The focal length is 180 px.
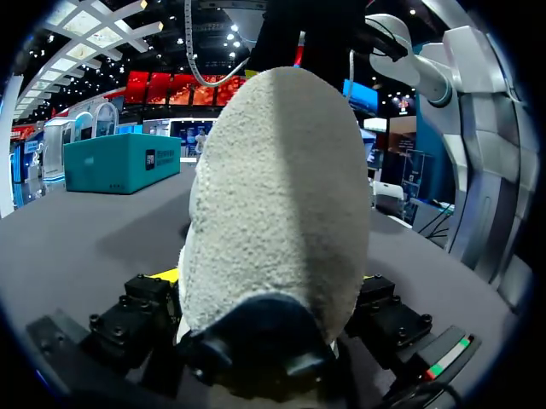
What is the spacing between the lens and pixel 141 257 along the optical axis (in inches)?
5.59

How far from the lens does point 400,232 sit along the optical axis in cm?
27.4

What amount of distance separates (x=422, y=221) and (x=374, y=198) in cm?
86.5

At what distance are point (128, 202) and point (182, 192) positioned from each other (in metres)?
0.13

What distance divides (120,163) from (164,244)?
0.28 m

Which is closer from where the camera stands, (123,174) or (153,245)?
(153,245)

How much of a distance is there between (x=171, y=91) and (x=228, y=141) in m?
5.64

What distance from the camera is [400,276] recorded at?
14.8 centimetres

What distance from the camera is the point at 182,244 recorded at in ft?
0.60

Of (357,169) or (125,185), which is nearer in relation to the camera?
(357,169)

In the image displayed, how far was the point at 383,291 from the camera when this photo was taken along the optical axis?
0.06 metres

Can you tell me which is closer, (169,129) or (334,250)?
(334,250)

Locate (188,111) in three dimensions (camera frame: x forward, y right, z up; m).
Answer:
(4.232, -2.225, 2.607)

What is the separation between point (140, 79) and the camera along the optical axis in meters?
3.36

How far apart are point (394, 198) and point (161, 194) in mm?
2009

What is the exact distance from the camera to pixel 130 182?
32.0cm

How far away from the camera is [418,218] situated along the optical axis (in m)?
0.84

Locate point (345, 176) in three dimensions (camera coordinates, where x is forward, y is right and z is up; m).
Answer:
(0.054, 0.025, 0.009)

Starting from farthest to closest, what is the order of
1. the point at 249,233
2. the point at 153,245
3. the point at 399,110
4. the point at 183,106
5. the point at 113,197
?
the point at 183,106
the point at 399,110
the point at 113,197
the point at 153,245
the point at 249,233

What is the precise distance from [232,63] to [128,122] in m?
3.47

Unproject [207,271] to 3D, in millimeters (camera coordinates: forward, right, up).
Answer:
(50, -18, -20)

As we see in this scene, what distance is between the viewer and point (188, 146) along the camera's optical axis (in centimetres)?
468.5

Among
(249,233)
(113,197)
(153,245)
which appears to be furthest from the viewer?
(113,197)
